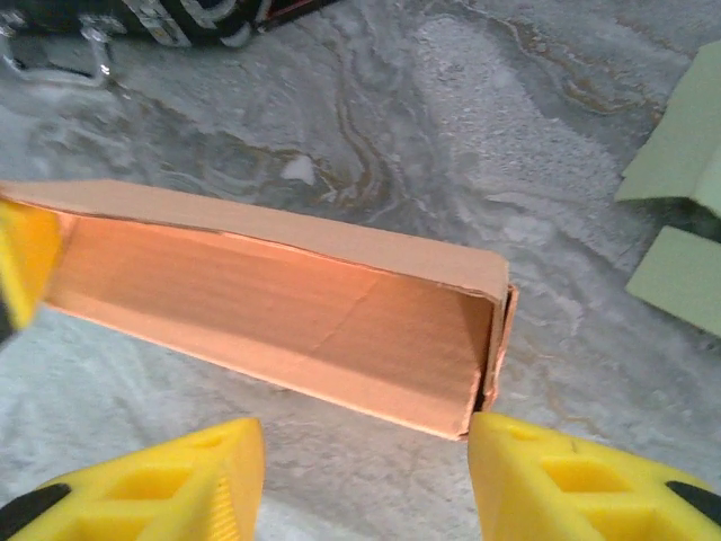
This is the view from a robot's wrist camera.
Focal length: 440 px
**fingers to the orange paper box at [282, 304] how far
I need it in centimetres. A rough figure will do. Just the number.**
5

